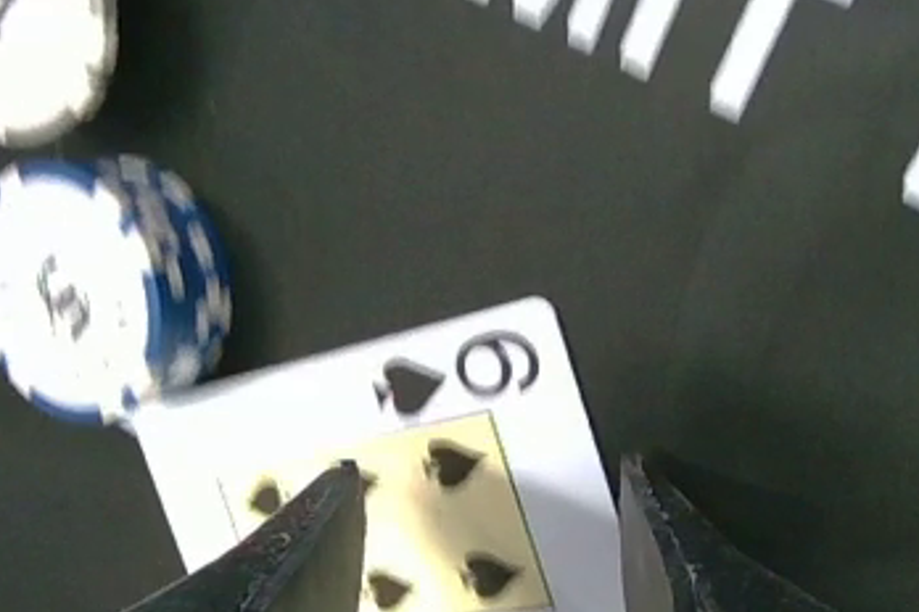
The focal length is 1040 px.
- end effector tip to the playing card near 492,605 distance: 1.1 inches
